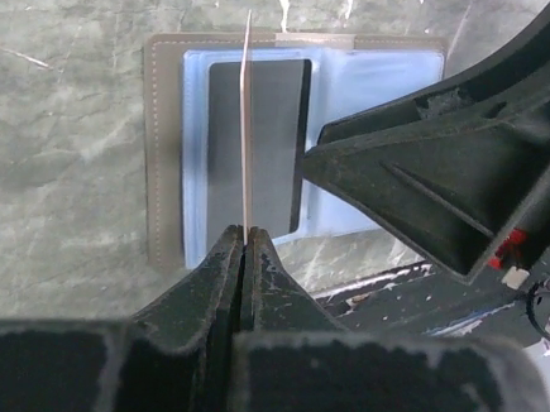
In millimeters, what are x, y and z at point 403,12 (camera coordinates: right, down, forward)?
(66, -100, 249)

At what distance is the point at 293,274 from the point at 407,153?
0.373 ft

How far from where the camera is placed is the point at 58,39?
6.73 inches

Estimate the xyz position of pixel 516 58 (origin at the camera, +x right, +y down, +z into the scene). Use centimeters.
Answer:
(9.4, -5.7, 18.9)

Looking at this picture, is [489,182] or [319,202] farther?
[319,202]

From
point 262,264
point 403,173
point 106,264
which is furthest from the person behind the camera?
point 106,264

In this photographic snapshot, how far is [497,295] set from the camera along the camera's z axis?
405mm

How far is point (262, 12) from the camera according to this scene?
20.8 cm

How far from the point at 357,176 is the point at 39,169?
0.12m

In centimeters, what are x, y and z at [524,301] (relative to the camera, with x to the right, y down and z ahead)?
(21.3, 8.1, 42.8)

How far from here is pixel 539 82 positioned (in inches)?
6.04

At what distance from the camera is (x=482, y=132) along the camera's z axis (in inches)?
6.71

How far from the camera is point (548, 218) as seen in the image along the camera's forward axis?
6.89 inches

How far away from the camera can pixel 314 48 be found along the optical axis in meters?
0.23

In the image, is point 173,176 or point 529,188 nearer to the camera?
point 529,188

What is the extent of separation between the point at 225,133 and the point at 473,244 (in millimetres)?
112

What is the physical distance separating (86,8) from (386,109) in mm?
128

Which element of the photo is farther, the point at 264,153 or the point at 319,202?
the point at 319,202

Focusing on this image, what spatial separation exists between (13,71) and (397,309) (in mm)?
270

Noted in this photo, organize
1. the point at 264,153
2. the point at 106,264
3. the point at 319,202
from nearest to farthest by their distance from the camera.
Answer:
the point at 106,264, the point at 264,153, the point at 319,202

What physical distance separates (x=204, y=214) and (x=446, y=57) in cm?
16.5

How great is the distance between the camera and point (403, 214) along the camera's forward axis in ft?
0.66

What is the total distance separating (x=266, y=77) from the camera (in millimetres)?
219
